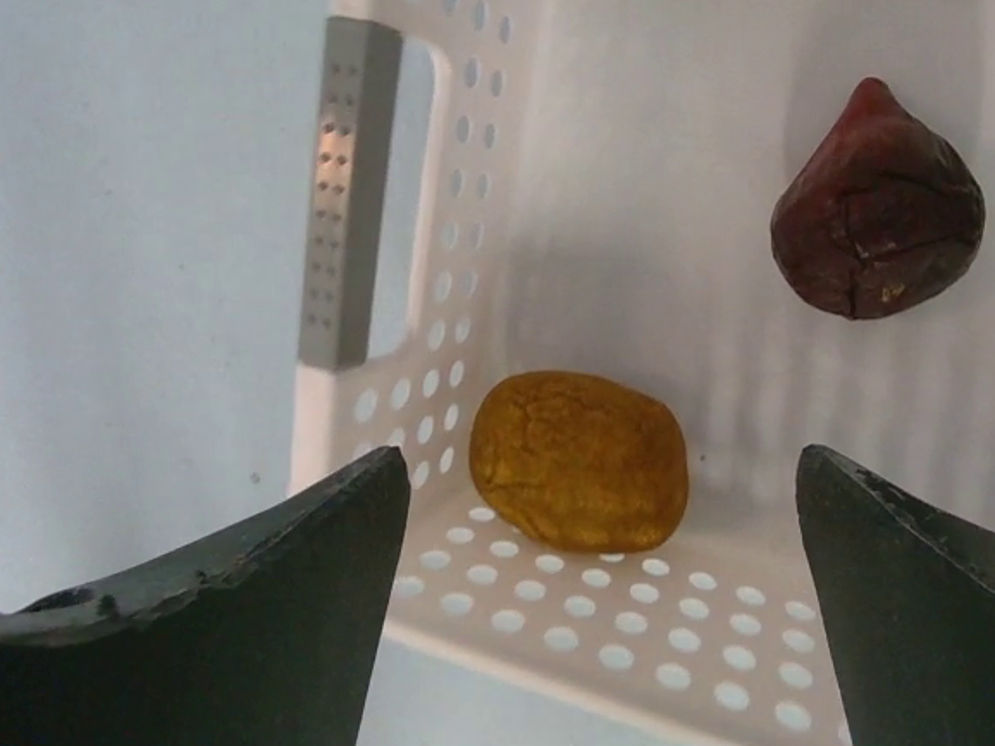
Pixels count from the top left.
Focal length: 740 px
[request] open gripper how much for the yellow-green fruit near 579,457, in mm? Digits only.
[reply] 62
[request] Tell me how far it is between the brown fruit near 878,209 and the yellow-green fruit near 579,457. Report lengths in mm. Digits only.
[reply] 98
[request] How far into the scene is the yellow-green fruit near 579,457, counting from the camera, in mm? Digits only.
[reply] 204
[request] Compute the depth of the brown fruit near 878,209 in camera coordinates. Report lengths in mm. Digits only.
[reply] 168
